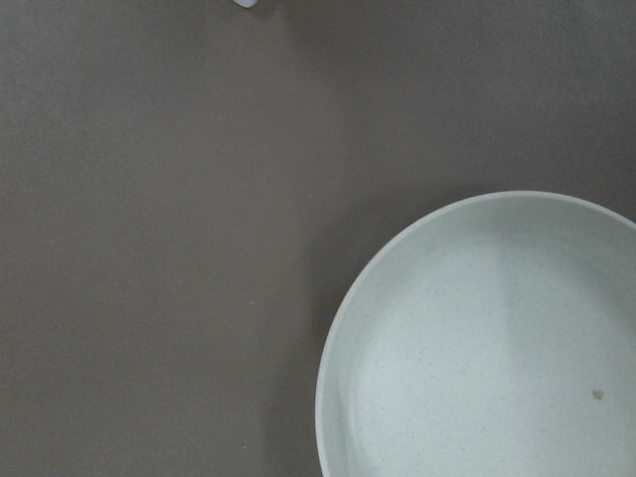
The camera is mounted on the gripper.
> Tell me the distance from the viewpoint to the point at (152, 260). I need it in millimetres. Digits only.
229
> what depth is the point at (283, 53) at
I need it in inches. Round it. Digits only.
10
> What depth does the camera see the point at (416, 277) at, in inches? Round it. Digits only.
9
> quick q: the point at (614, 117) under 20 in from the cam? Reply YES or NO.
YES.
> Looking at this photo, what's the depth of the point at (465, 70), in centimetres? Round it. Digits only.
26
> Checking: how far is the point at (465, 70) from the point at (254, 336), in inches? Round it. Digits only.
7
